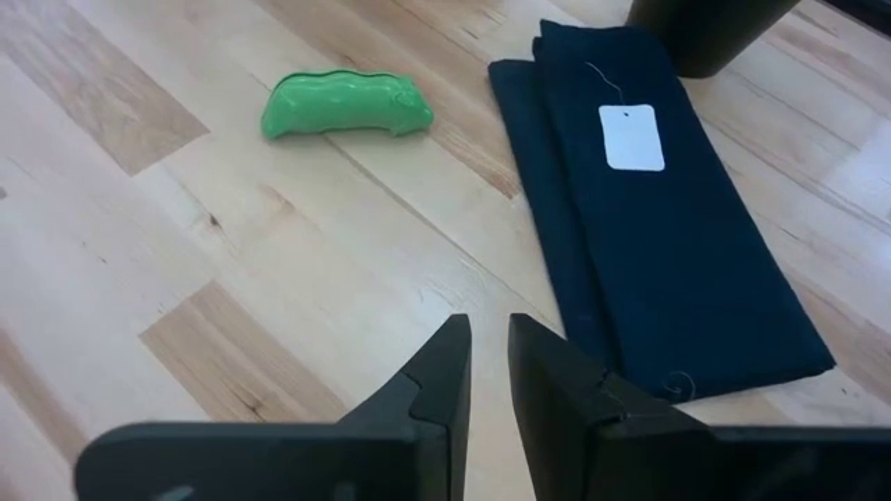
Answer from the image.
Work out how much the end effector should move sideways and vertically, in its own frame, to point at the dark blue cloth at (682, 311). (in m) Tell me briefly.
Go 0.108 meters right and 0.051 meters down.

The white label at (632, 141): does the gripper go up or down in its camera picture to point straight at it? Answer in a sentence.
In the camera picture, the vertical way to aim at the white label at (632, 141) is up.

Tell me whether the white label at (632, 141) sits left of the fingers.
Nope

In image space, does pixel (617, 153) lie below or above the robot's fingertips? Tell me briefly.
Pixel (617, 153) appears above the robot's fingertips in the picture.

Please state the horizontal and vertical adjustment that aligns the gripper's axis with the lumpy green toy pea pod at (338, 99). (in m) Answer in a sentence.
To aim the arm at the lumpy green toy pea pod at (338, 99), jog it 0.069 meters left and 0.048 meters up.

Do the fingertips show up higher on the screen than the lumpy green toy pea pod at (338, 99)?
Nope.

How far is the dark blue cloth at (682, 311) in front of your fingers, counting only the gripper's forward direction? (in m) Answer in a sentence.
To be level with the dark blue cloth at (682, 311), the gripper must still advance 0.108 meters.

